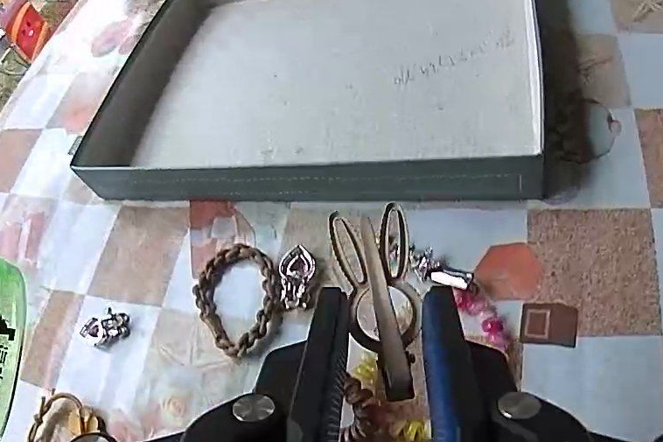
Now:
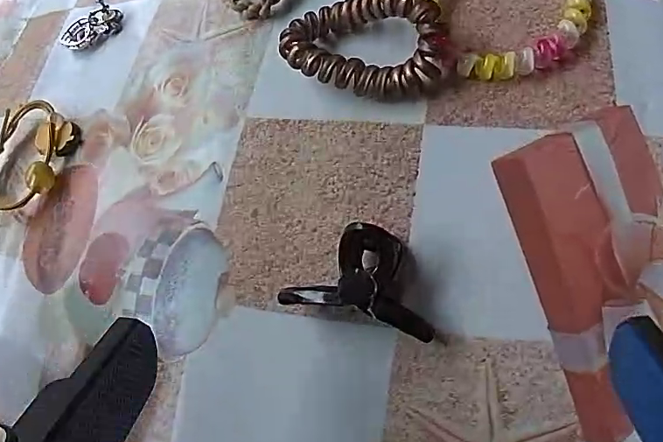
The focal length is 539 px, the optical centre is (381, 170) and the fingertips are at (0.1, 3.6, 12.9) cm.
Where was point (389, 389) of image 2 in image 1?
out of view
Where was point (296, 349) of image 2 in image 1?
out of view
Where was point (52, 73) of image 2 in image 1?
[75, 360]
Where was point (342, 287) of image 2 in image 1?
out of view
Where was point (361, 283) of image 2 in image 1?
out of view
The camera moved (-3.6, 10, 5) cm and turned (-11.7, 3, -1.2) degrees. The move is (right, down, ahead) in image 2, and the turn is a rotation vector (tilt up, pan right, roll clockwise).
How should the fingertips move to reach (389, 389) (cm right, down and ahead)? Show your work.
Same point in image 1: out of view, so can't triangulate
Estimated depth ~ 14.2 cm
Right of the camera ~ 0.2 cm
Down from the camera ~ 6.1 cm
From the fingertips = (right, down, depth) - fingertips = (0.2, 6.1, 14.2) - (0.1, 3.6, 12.9) = (0.1, 2.5, 1.3) cm
Would the fingertips close on that exact spot? no
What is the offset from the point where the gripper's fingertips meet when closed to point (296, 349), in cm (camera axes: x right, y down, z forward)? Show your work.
Same point in image 1: out of view, so can't triangulate
Estimated depth ~ 15.2 cm
Right of the camera ~ -2.5 cm
Down from the camera ~ 5.3 cm
From the fingertips = (right, down, depth) - fingertips = (-2.5, 5.3, 15.2) - (0.1, 3.6, 12.9) = (-2.6, 1.7, 2.3) cm
Would the fingertips close on that exact spot? no
